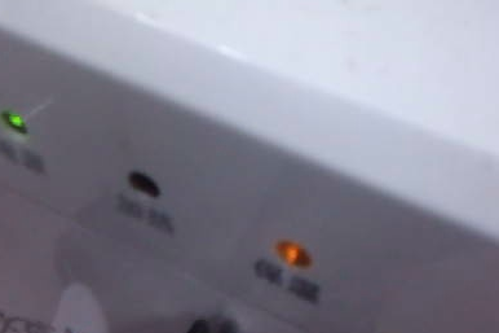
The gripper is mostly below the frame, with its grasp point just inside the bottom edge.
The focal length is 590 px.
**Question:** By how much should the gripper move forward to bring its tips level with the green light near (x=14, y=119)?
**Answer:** 0.013 m

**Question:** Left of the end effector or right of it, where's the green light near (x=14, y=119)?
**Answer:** left

